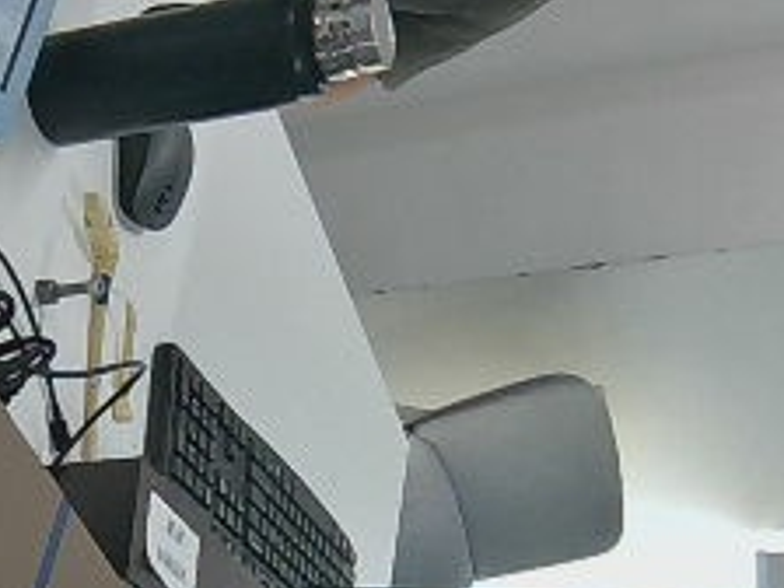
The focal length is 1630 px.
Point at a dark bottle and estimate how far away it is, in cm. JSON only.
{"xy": [243, 54], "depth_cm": 97.8}
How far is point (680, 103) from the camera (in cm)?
242.7
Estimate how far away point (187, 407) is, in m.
1.197
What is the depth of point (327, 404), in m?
1.560
